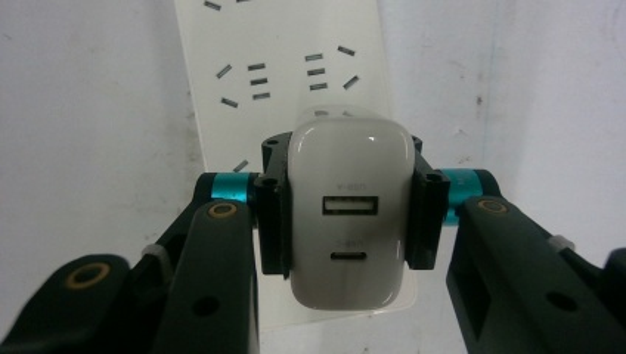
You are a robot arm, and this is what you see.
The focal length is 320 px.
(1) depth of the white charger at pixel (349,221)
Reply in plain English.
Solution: It's 0.090 meters away.
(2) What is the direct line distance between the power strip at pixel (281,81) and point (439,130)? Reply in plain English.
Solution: Around 0.088 meters.
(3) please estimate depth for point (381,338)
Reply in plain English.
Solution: About 0.179 meters from the camera.
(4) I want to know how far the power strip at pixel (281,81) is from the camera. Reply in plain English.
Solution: The camera is 0.139 meters from the power strip at pixel (281,81).
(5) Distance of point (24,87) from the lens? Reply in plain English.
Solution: It's roughly 0.169 meters from the lens.
